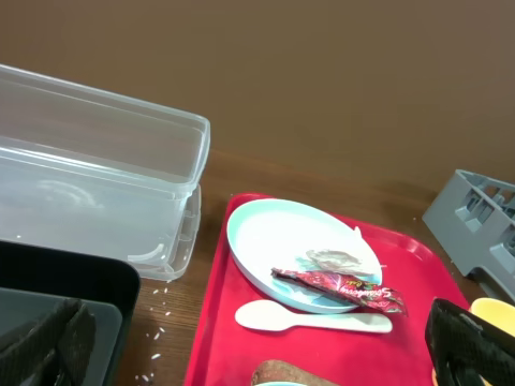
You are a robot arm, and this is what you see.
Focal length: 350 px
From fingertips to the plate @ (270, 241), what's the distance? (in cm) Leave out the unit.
32.0
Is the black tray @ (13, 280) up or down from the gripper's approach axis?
down
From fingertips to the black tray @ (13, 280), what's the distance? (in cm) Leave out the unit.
25.9
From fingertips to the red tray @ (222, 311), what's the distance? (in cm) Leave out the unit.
23.0
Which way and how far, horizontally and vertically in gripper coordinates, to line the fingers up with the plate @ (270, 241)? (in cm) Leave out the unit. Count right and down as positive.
[1.3, 16.1]
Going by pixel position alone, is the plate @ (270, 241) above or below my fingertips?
above
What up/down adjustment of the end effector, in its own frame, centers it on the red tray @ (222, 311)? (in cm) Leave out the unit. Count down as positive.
15.9
